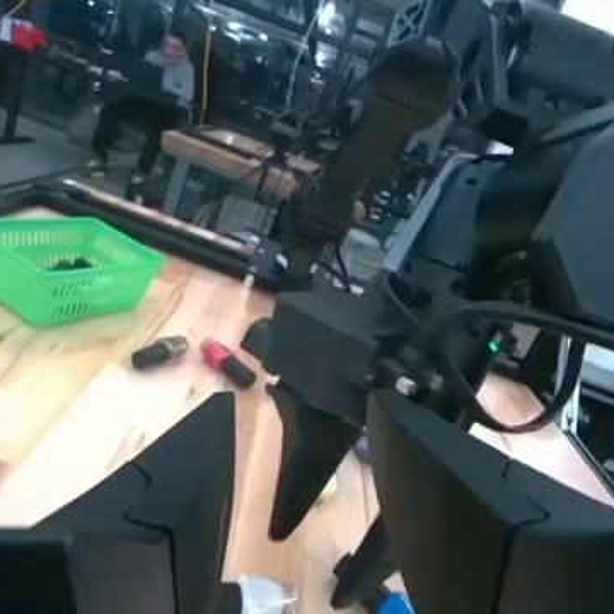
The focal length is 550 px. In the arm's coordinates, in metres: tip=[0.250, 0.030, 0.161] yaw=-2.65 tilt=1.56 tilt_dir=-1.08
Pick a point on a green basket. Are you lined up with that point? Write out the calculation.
Green basket: at (55, 297)
Where the gripper would land, going straight down: below the picture
Gap right in the picture ≈ -0.137 m
Gap up in the picture ≈ 0.334 m
Picture right, in the arm's axes = (cos(yaw), sin(yaw)) = (cos(-2.65), sin(-2.65)) = (-0.882, -0.472)
Picture up, in the arm's axes = (-sin(yaw), cos(yaw)) = (0.472, -0.882)
Move = gap right × picture right + gap up × picture up = -0.137 × (-0.882, -0.472) + 0.334 × (0.472, -0.882) = (0.278, -0.230) m
Goal = tip + move = (0.250, 0.030) + (0.278, -0.230) = (0.528, -0.200) m
Length of the move = √(0.278² + (-0.230)²) = 0.361 m
Lined up (within 0.02 m)? 0.361 ≥ 0.02, so no
